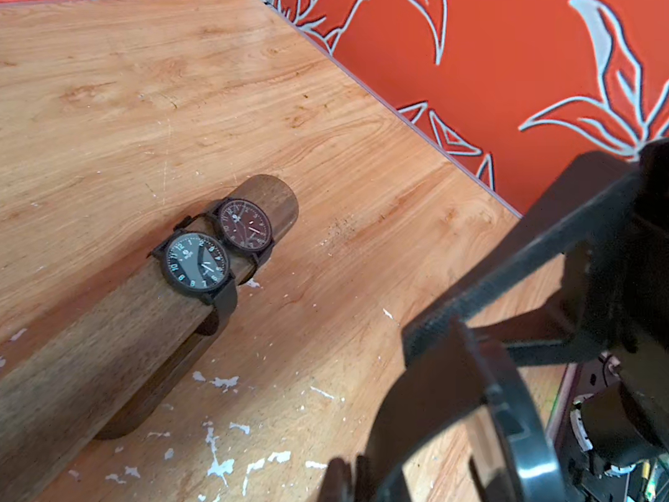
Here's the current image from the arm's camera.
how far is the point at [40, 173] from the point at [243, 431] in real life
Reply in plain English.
A string stretched from the point at [243, 431] to the point at [40, 173] would measure 0.272 meters.
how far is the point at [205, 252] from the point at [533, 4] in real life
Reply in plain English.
A string stretched from the point at [533, 4] to the point at [205, 252] would measure 0.539 meters.
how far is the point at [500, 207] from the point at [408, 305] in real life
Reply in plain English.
A string stretched from the point at [408, 305] to the point at [500, 207] would measure 0.261 meters.
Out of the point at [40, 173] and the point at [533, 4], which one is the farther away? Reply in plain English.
Checking the point at [40, 173] against the point at [533, 4], the farther from the camera turns out to be the point at [533, 4].
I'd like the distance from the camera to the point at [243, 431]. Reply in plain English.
The distance from the camera to the point at [243, 431] is 0.306 meters.
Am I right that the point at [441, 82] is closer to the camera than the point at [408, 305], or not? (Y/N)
N
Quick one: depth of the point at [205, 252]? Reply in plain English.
From where the picture was taken, the point at [205, 252] is about 0.275 meters away.
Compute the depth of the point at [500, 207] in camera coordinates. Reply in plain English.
The image puts the point at [500, 207] at a depth of 0.591 meters.
